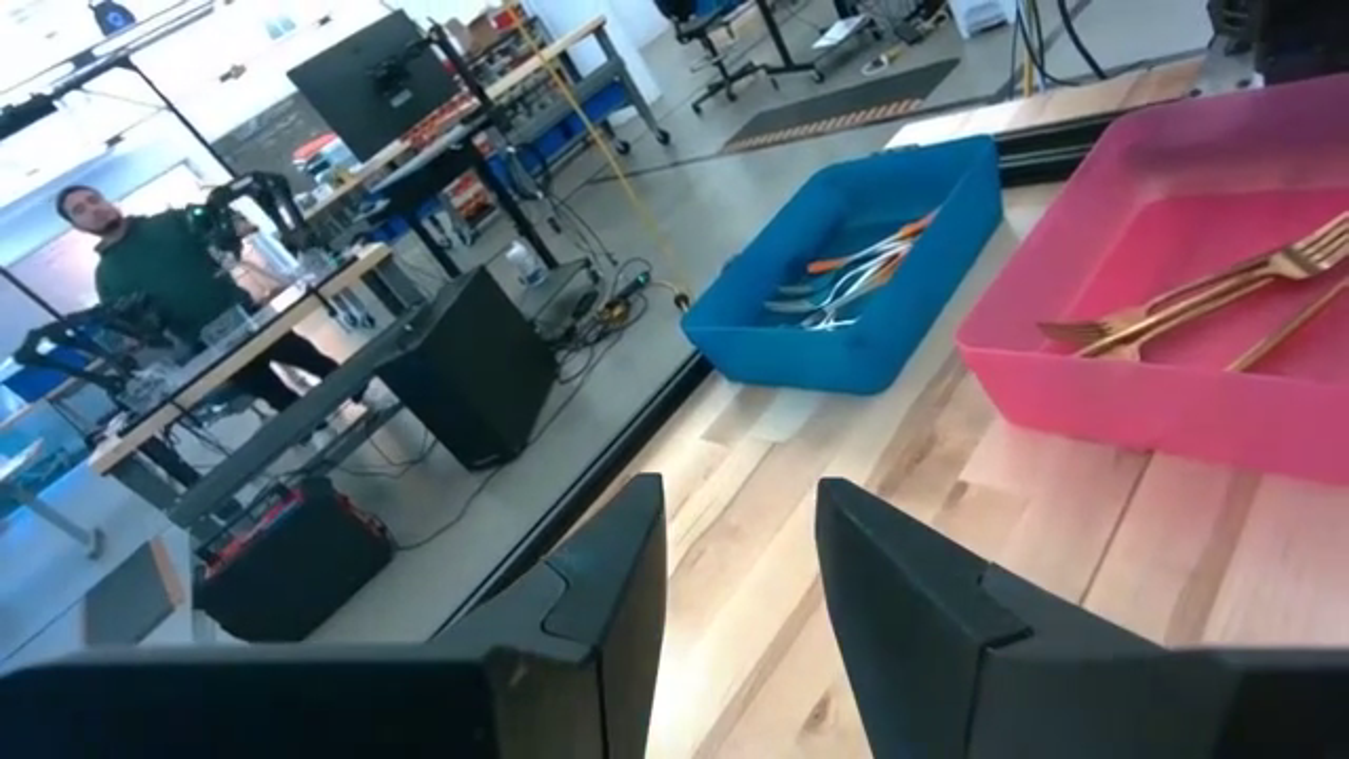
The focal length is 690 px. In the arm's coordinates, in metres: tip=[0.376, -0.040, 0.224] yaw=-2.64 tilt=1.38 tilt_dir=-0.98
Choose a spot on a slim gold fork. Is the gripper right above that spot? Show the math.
Slim gold fork: at (1303, 251)
Spot straight below the gripper: below the image
Offset right in the image ≈ 0.271 m
Offset up in the image ≈ 0.270 m
Image right, in the arm's axes = (cos(yaw), sin(yaw)) = (cos(-2.64), sin(-2.64)) = (-0.877, -0.481)
Image up, in the arm's axes = (-sin(yaw), cos(yaw)) = (0.481, -0.877)
Move = offset right * image right + offset up * image up = 0.271 * (-0.877, -0.481) + 0.270 * (0.481, -0.877) = (-0.108, -0.367) m
Target = tip + move = (0.376, -0.040) + (-0.108, -0.367) = (0.268, -0.407) m
Distance to move = sqrt((-0.108)^2 + (-0.367)^2) = 0.383 m
Lined up (within 0.02 m)? 0.383 >= 0.02, so no
